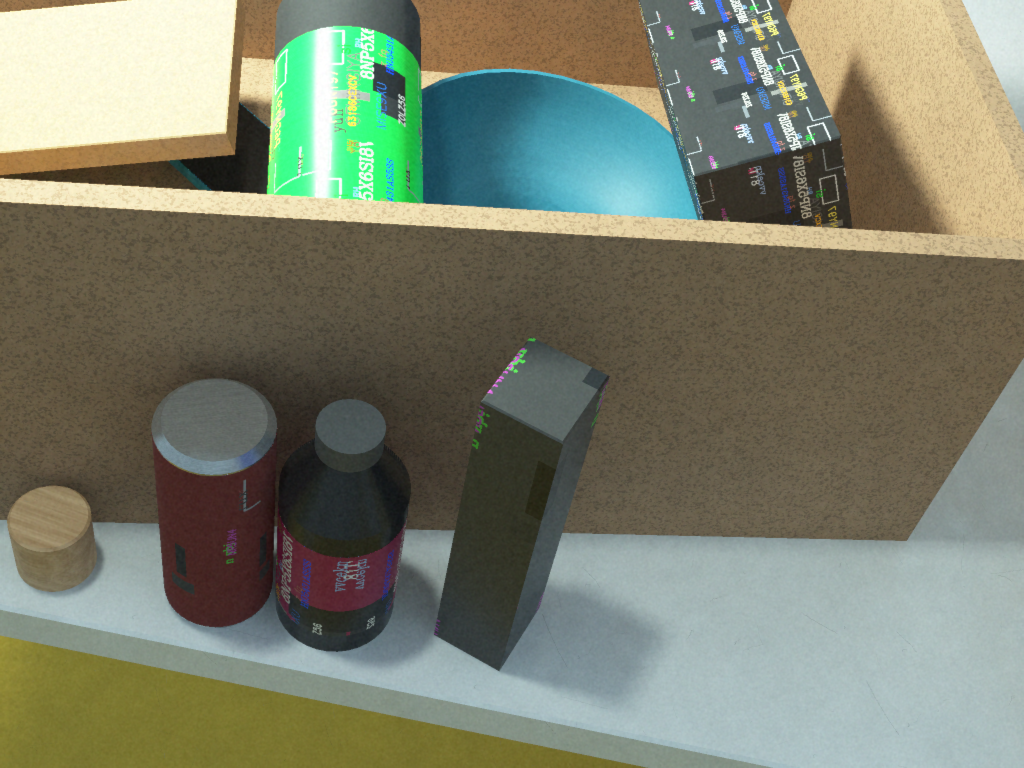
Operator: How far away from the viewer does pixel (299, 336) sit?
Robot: approximately 619 millimeters
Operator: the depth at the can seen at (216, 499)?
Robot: approximately 602 millimeters
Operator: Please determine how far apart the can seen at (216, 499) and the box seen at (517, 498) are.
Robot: approximately 129 millimeters
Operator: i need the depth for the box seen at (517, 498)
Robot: approximately 593 millimeters
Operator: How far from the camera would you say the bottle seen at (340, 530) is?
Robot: approximately 613 millimeters
